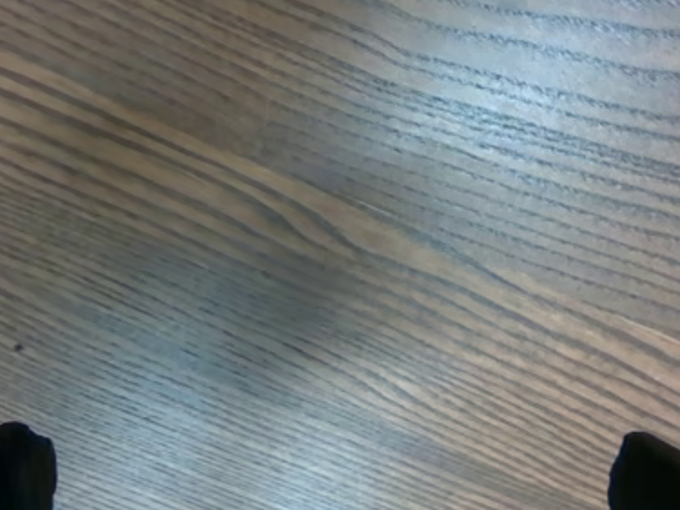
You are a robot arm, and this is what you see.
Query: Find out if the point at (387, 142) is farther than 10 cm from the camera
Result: Yes.
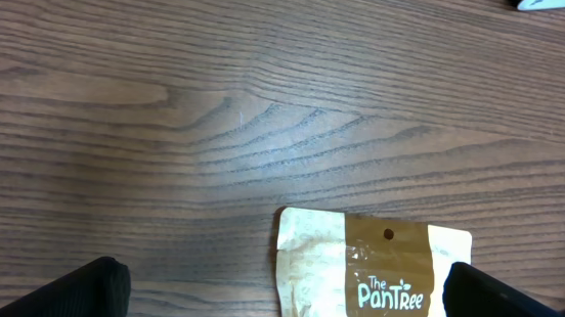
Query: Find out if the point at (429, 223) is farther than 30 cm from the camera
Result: No.
